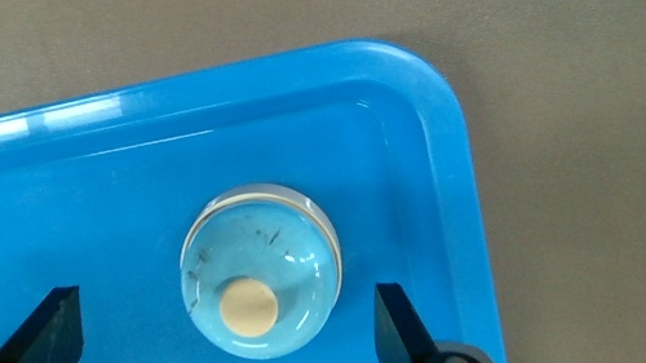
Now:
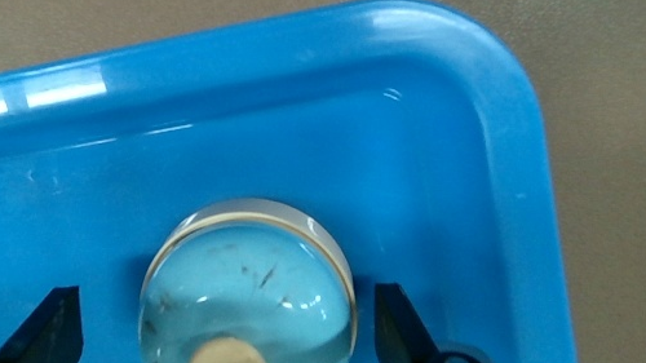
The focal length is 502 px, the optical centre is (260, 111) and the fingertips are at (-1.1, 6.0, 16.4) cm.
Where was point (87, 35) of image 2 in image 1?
[134, 63]
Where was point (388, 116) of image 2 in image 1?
[360, 120]
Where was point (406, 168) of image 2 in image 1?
[375, 158]
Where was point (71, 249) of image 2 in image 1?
[125, 224]
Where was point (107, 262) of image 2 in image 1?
[155, 232]
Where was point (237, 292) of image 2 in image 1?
[253, 248]
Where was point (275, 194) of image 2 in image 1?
[280, 179]
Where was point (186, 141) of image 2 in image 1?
[209, 143]
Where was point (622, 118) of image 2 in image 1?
[536, 118]
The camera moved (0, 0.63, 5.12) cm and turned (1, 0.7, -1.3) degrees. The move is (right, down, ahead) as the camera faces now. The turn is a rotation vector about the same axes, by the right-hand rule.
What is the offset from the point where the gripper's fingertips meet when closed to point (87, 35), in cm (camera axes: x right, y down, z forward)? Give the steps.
Match in image 1: (134, 63)
Lens distortion: small
Corrected for the turn = (134, 63) rotated by (-1, -0.7, 1.3) degrees = (129, 69)
Parallax in x = 129 - 87 = 42 px
Pixels from centre = 129 - 260 = -131 px
Depth = (focal length * move right - pixels from centre * move ahead) / parallax = (502 * 0 - (-131) * 5.12) / 42 = (0 - (-670.72)) / 42 = 670.72 / 42 = 16.0 cm
Right of the camera = (x - centre x) * depth / focal length = (87 - 260) * 16.0 / 502 = -5.5 cm
Down from the camera = (y - centre y) * depth / focal length = (35 - 111) * 16.0 / 502 = -2.4 cm
From the fingertips = (right, down, depth) - fingertips = (-5.5, -2.4, 16.0) - (-1.1, 6.0, 16.4) = (-4.4, -8.4, -0.4) cm
If I closed now, would that point be between the fingertips? no
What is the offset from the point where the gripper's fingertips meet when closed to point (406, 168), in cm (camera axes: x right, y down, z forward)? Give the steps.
Match in image 1: (375, 158)
Lens distortion: small
Corrected for the turn = (375, 158) rotated by (-1, -0.7, 1.3) degrees = (368, 169)
Parallax in x = 368 - 406 = -38 px
Pixels from centre = 368 - 260 = 108 px
Depth = (focal length * move right - pixels from centre * move ahead) / parallax = (502 * 0 - 108 * 5.12) / (-38) = (0 - 552.96) / (-38) = -552.96 / (-38) = 14.6 cm
Right of the camera = (x - centre x) * depth / focal length = (406 - 260) * 14.6 / 502 = 4.2 cm
Down from the camera = (y - centre y) * depth / focal length = (168 - 111) * 14.6 / 502 = 1.7 cm
From the fingertips = (right, down, depth) - fingertips = (4.2, 1.7, 14.6) - (-1.1, 6.0, 16.4) = (5.3, -4.3, -1.8) cm
If I closed now, would that point be between the fingertips? no
